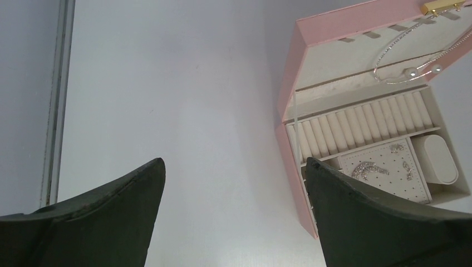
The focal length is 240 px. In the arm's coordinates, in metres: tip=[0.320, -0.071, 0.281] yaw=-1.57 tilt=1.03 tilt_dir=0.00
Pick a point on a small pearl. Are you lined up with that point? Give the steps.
Small pearl: pixel (436, 69)
Spot straight below the gripper: (236, 167)
Gap right in the picture ~ 0.274 m
Gap up in the picture ~ 0.130 m
Picture right, in the arm's axes = (cos(yaw), sin(yaw)) = (cos(-1.57), sin(-1.57)) = (0.001, -1.000)
Picture up, in the arm's axes = (-sin(yaw), cos(yaw)) = (1.000, 0.001)
Move = gap right * picture right + gap up * picture up = 0.274 * (0.001, -1.000) + 0.130 * (1.000, 0.001) = (0.130, -0.274) m
New position = tip + move = (0.320, -0.071) + (0.130, -0.274) = (0.450, -0.345) m
Length of the move = sqrt(0.130**2 + (-0.274)**2) = 0.303 m
Lined up (within 0.02 m)? 0.303 >= 0.02, so no
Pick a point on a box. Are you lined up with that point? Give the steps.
Box: pixel (332, 90)
Spot straight below the gripper: (236, 167)
Gap right in the picture ~ 0.133 m
Gap up in the picture ~ 0.103 m
Picture right, in the arm's axes = (cos(yaw), sin(yaw)) = (cos(-1.57), sin(-1.57)) = (0.001, -1.000)
Picture up, in the arm's axes = (-sin(yaw), cos(yaw)) = (1.000, 0.001)
Move = gap right * picture right + gap up * picture up = 0.133 * (0.001, -1.000) + 0.103 * (1.000, 0.001) = (0.103, -0.133) m
New position = tip + move = (0.320, -0.071) + (0.103, -0.133) = (0.423, -0.204) m
Length of the move = sqrt(0.103**2 + (-0.133)**2) = 0.168 m
Lined up (within 0.02 m)? 0.168 >= 0.02, so no
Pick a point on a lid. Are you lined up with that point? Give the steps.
Lid: pixel (341, 38)
Spot straight below the gripper: (236, 167)
Gap right in the picture ~ 0.088 m
Gap up in the picture ~ 0.102 m
Picture right, in the arm's axes = (cos(yaw), sin(yaw)) = (cos(-1.57), sin(-1.57)) = (0.001, -1.000)
Picture up, in the arm's axes = (-sin(yaw), cos(yaw)) = (1.000, 0.001)
Move = gap right * picture right + gap up * picture up = 0.088 * (0.001, -1.000) + 0.102 * (1.000, 0.001) = (0.102, -0.088) m
New position = tip + move = (0.320, -0.071) + (0.102, -0.088) = (0.422, -0.159) m
Length of the move = sqrt(0.102**2 + (-0.088)**2) = 0.135 m
Lined up (within 0.02 m)? 0.135 >= 0.02, so no
